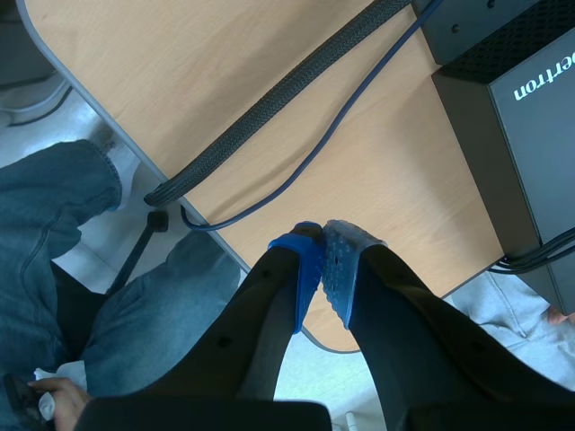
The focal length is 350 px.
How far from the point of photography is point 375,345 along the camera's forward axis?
96 millimetres

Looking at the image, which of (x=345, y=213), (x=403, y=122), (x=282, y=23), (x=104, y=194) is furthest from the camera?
(x=104, y=194)

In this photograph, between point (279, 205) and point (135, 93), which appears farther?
point (279, 205)

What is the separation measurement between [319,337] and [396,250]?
137mm

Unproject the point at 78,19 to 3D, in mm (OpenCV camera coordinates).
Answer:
(-149, -143, 246)

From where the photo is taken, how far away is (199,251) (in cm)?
71.6

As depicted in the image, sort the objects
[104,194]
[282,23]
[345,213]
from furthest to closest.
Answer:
[104,194], [345,213], [282,23]

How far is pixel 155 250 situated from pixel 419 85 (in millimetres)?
1031

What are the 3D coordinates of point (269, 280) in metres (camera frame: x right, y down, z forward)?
(-0.005, 0.015, 0.091)

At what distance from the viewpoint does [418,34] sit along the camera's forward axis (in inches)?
10.89

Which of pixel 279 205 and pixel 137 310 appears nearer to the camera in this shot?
pixel 279 205

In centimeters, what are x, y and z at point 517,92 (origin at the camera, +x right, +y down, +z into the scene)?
(14.9, -8.5, 23.0)

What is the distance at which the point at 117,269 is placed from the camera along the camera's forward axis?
1170 mm

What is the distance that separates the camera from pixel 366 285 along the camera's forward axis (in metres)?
0.101

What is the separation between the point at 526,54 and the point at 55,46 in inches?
12.74

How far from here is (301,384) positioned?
1.519 meters

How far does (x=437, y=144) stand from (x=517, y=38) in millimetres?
97

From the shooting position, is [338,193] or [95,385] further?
[95,385]

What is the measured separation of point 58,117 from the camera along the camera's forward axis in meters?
0.952

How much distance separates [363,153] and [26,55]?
0.681 m

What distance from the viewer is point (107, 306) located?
0.707m

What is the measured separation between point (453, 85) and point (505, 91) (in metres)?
0.045

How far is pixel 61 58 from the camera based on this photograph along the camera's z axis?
256 mm
